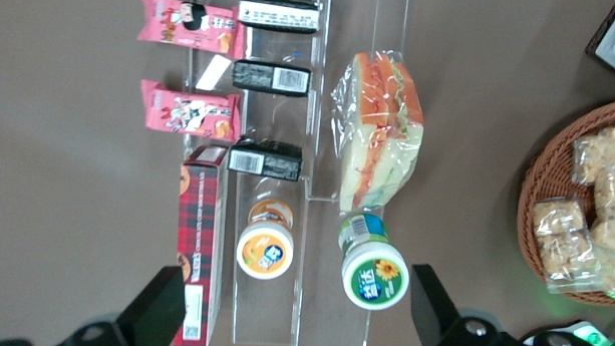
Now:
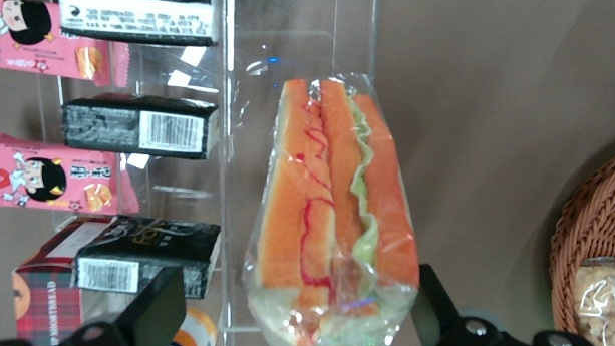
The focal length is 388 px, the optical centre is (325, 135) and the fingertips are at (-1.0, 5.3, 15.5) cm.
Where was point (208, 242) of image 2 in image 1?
[298, 150]
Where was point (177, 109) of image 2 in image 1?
[294, 67]
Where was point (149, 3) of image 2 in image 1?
[286, 9]
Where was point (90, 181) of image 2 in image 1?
[218, 117]
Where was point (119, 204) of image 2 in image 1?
[234, 134]
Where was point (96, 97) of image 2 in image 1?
[249, 59]
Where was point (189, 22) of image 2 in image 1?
[305, 20]
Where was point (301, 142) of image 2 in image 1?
[369, 79]
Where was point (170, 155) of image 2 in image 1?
[287, 94]
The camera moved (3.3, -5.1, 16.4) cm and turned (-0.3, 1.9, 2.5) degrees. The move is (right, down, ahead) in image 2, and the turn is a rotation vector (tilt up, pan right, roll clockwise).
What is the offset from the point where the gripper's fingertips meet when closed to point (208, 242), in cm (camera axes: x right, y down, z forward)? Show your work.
Same point in image 1: (298, 150)
Lens distortion: small
Corrected for the turn = (298, 150) rotated by (0.3, -1.9, -2.5) degrees = (286, 149)
Parallax in y = 149 - 242 = -93 px
Pixels from centre = 149 - 135 = 14 px
Depth = (focal length * move down - pixels from centre * move ahead) / parallax = (388 * (-5.1) - 14 * 16.4) / (-93) = (-1978.8 - 229.6) / (-93) = -2208.4 / (-93) = 23.7 cm
Right of the camera = (x - centre x) * depth / focal length = (208 - 325) * 23.7 / 388 = -7.1 cm
Down from the camera = (y - centre y) * depth / focal length = (242 - 135) * 23.7 / 388 = 6.5 cm
From the fingertips = (right, down, depth) - fingertips = (-7.1, 6.5, 23.7) - (-1.0, 5.3, 15.5) = (-6.1, 1.2, 8.2) cm
Would closing now pinch that exact spot? no
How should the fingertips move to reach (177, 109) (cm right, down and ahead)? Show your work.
Same point in image 1: (294, 67)
Lens distortion: small
Corrected for the turn = (294, 67) rotated by (0.3, -1.9, -2.5) degrees = (278, 66)
Parallax in x = 278 - 177 = 101 px
Pixels from centre = 278 - 325 = -47 px
Depth = (focal length * move right - pixels from centre * move ahead) / parallax = (388 * 3.3 - (-47) * 16.4) / 101 = (1280.4 - (-770.8)) / 101 = 2051.2 / 101 = 20.3 cm
Right of the camera = (x - centre x) * depth / focal length = (177 - 325) * 20.3 / 388 = -7.7 cm
Down from the camera = (y - centre y) * depth / focal length = (109 - 135) * 20.3 / 388 = -1.4 cm
From the fingertips = (right, down, depth) - fingertips = (-7.7, -1.4, 20.3) - (-1.0, 5.3, 15.5) = (-6.7, -6.7, 4.8) cm
Would closing now pinch that exact spot? no
